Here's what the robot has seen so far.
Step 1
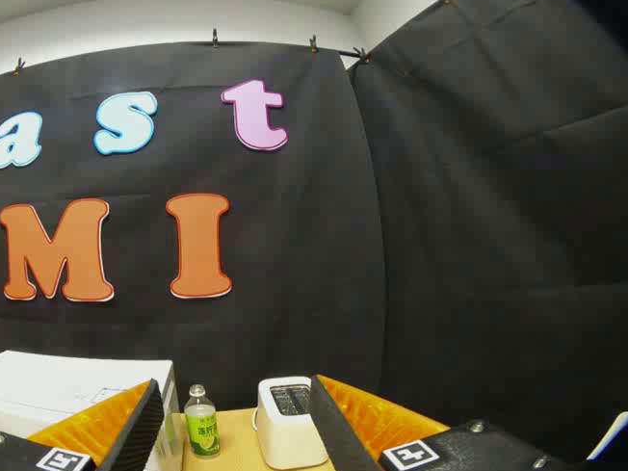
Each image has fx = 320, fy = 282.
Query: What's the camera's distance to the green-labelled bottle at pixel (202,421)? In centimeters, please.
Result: 44.6
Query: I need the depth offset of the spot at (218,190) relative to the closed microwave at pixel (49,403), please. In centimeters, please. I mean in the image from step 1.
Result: 54.1
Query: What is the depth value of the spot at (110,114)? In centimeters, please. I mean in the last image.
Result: 69.8
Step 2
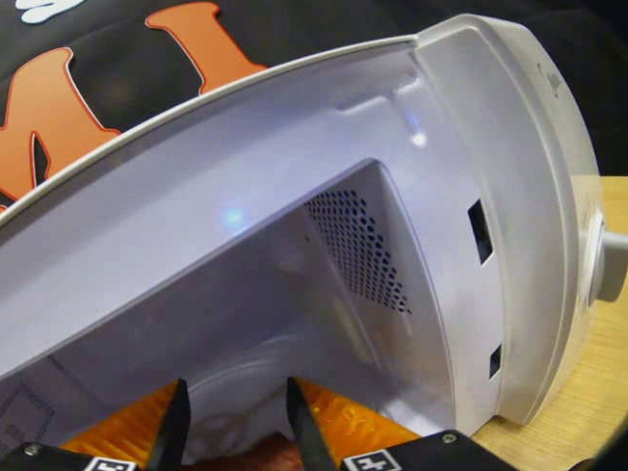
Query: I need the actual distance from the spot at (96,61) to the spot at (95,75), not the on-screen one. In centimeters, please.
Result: 4.0
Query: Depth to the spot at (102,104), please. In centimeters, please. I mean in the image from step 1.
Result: 69.0
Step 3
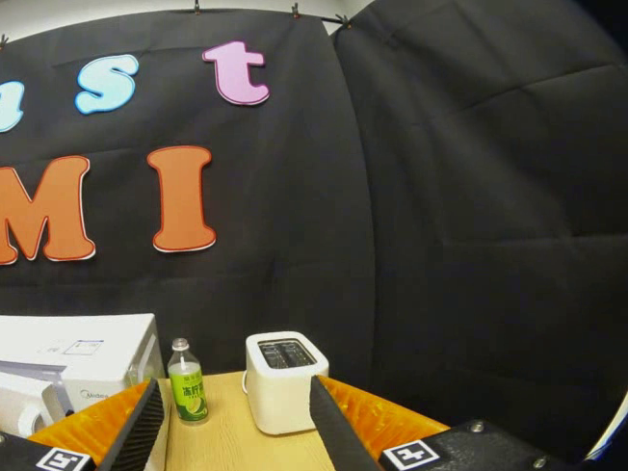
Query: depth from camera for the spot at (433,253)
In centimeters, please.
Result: 78.1
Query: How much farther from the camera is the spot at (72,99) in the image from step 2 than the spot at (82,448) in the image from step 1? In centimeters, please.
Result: 29.6
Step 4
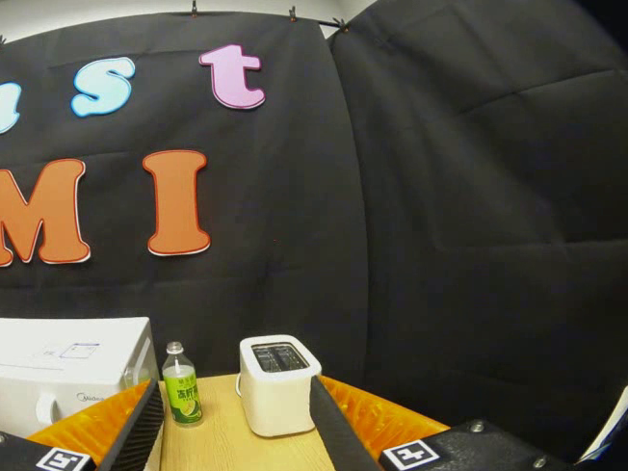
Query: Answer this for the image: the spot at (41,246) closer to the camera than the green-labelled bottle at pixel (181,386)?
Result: No.
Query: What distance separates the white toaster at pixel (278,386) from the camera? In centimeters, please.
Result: 42.5
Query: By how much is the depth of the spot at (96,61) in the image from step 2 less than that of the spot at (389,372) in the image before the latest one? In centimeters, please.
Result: 48.8
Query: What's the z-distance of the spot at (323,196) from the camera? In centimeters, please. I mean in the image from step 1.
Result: 89.5
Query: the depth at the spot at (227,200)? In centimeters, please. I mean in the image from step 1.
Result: 80.1
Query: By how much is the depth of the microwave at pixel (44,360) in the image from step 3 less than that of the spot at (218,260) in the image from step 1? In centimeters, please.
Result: 53.0
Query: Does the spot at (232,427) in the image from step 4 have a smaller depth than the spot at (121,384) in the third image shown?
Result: No.
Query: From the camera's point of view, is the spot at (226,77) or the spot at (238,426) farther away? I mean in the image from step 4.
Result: spot at (226,77)
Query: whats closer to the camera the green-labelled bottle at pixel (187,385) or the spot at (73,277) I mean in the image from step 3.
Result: green-labelled bottle at pixel (187,385)
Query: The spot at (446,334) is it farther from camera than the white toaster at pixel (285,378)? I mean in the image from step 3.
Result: Yes.
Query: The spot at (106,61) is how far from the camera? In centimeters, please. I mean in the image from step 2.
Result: 37.4
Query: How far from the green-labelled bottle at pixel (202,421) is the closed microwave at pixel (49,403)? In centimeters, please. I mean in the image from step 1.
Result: 28.5
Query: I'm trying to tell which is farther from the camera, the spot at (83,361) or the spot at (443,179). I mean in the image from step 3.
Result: spot at (443,179)
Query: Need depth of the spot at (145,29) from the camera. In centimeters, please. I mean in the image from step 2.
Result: 40.1
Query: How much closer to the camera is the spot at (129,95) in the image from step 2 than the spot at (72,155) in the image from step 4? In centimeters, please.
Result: 19.6
